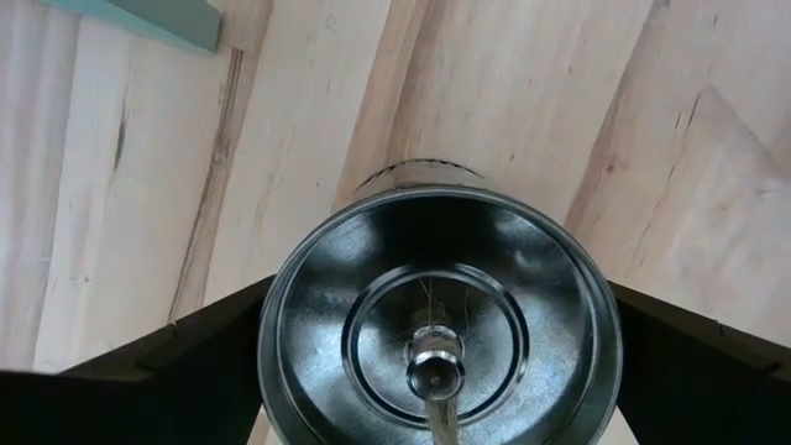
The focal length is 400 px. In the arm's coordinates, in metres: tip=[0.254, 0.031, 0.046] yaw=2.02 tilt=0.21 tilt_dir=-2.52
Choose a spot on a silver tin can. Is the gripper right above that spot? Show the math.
Silver tin can: pixel (433, 334)
Where the gripper would land: (435, 295)
Error right in the picture ≈ -0.001 m
Error up in the picture ≈ 0.000 m
Picture right, in the arm's axes = (cos(yaw), sin(yaw)) = (cos(2.02), sin(2.02)) = (-0.434, 0.901)
Picture up, in the arm's axes = (-sin(yaw), cos(yaw)) = (-0.901, -0.434)
Move = error right × picture right + error up × picture up = -0.001 × (-0.434, 0.901) + 0.000 × (-0.901, -0.434) = (0.000, -0.001) m
New position = tip + move = (0.254, 0.031) + (0.000, -0.001) = (0.254, 0.030) m
Distance to move = √(0.000² + (-0.001)²) = 0.001 m
Lined up (within 0.02 m)? 0.001 < 0.02, so yes
